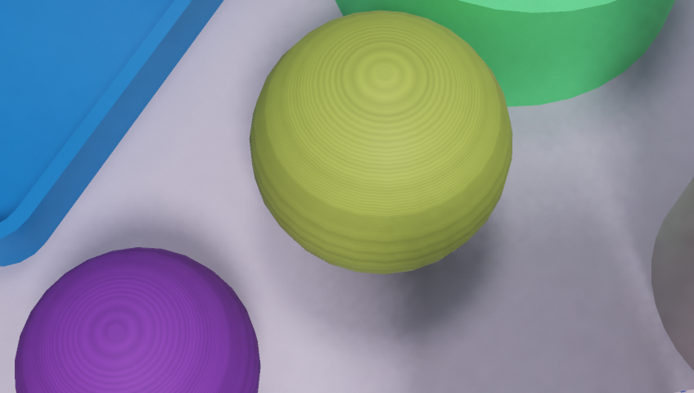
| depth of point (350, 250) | 24.4 centimetres |
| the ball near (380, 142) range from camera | 22.9 centimetres |
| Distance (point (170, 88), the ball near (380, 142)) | 10.2 centimetres |
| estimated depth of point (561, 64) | 28.6 centimetres |
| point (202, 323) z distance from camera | 22.5 centimetres |
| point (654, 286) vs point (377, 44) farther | Point (654, 286) |
